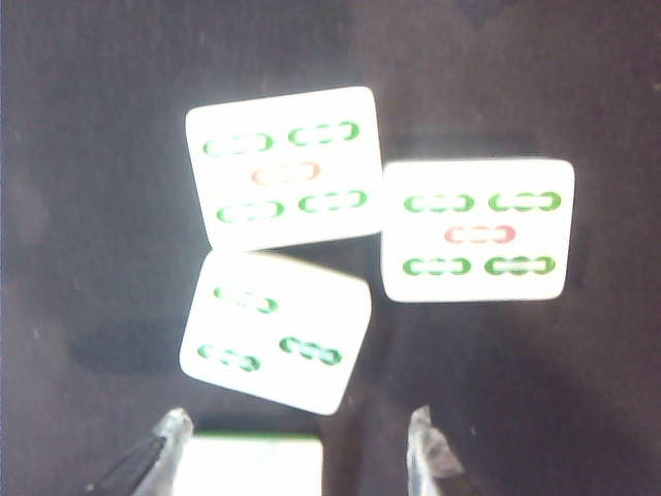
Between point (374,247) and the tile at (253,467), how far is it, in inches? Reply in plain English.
It's about 3.1 inches.
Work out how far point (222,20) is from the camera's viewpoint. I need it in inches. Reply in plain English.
I'd estimate 5.0 inches.
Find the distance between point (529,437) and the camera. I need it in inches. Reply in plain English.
It's about 6.2 inches away.
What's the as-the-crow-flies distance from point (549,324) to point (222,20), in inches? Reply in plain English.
It's about 5.2 inches.
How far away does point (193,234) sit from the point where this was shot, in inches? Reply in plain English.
Roughly 5.6 inches.
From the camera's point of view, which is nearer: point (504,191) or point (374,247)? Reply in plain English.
It's point (504,191).
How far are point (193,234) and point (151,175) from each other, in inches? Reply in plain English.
The distance is about 0.8 inches.
